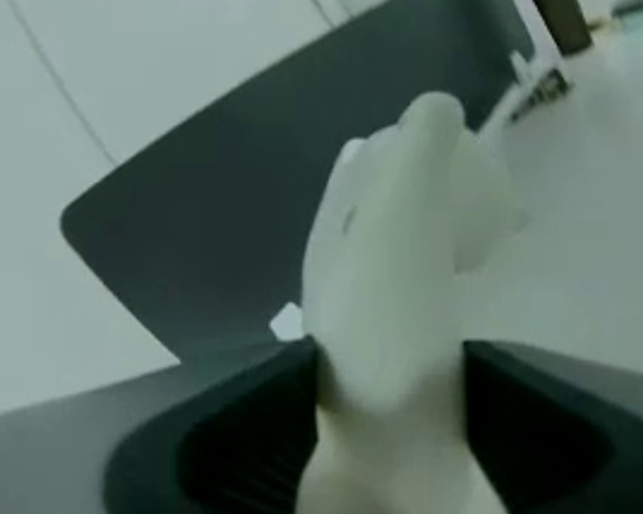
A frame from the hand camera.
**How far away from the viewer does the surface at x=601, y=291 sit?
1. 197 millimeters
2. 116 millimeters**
1

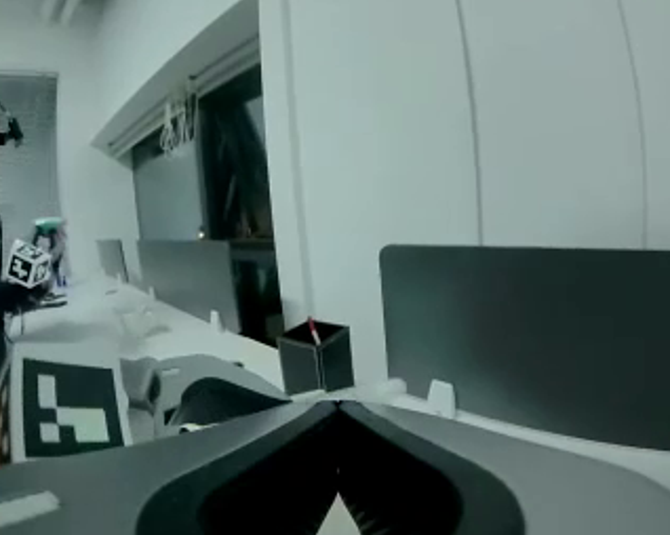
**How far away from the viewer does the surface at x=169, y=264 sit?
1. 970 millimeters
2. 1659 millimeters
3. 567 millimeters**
1

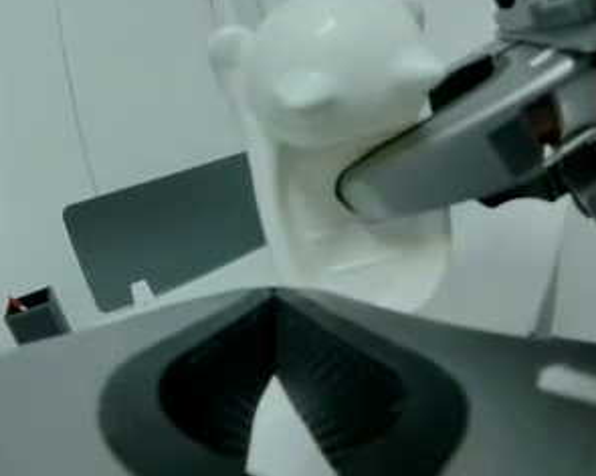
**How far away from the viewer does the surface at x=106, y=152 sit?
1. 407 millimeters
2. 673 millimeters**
2

